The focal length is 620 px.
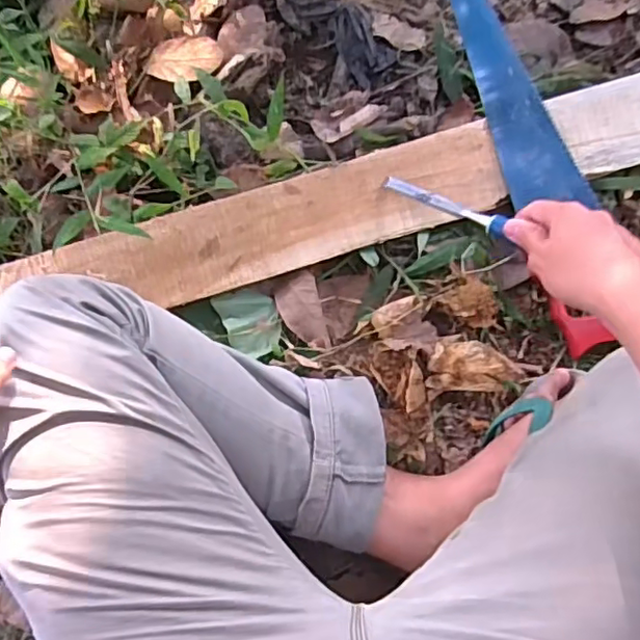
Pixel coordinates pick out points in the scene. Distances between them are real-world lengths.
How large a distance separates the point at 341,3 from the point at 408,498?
52.4 centimetres

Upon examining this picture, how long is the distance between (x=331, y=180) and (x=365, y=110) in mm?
94

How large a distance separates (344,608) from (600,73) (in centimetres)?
59.5

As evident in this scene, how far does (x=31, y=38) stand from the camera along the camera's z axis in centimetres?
72.1

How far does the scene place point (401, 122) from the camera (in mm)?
663

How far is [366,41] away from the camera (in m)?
0.68

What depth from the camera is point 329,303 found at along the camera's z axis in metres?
0.66

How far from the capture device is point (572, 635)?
0.40 meters

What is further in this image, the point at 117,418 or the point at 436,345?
the point at 436,345

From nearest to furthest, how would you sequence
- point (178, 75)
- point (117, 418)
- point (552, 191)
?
point (117, 418) → point (552, 191) → point (178, 75)

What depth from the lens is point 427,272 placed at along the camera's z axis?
2.133 feet

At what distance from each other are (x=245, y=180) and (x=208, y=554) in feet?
1.26

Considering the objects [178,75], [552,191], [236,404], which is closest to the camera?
[236,404]

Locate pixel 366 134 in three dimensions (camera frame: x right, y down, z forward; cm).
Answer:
(4.8, -19.3, 66.0)

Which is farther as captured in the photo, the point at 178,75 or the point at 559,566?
the point at 178,75

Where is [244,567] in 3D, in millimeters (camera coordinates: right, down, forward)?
(-58, 192, 466)

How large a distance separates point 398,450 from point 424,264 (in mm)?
192

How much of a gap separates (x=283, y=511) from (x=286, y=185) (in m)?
0.32

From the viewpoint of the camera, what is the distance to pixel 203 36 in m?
0.71

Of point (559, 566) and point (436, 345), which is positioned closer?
point (559, 566)

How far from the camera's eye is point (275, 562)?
0.48 meters

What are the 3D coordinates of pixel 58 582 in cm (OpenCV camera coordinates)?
(-19.0, 19.1, 43.7)

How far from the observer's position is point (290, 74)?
28.71 inches
